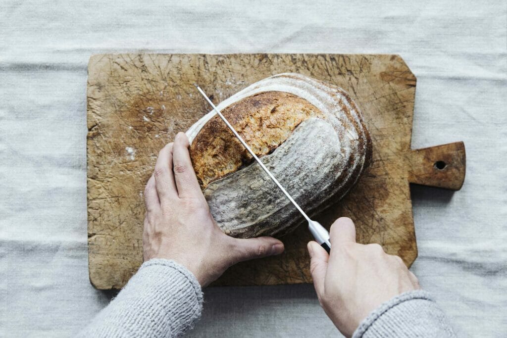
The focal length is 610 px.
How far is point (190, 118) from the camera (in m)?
0.888
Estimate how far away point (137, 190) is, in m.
0.884
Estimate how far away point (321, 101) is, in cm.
83.1
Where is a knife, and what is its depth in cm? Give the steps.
Pixel: (312, 225)
Opposite edges: (195, 83), (330, 249)
Apparent size = sqrt((330 - 195)**2 + (249 - 83)**2) = 214 px
Actual size ~ 25.4 cm
Depth = focal length * actual size / apparent size = 610 * 25.4 / 214 = 72.4 cm
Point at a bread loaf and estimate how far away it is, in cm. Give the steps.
Pixel: (285, 146)
Opposite edges: (205, 195), (358, 110)
Apparent size = sqrt((358 - 205)**2 + (195 - 110)**2) = 175 px
Actual size ~ 23.0 cm
Depth = focal length * actual size / apparent size = 610 * 23.0 / 175 = 80.2 cm
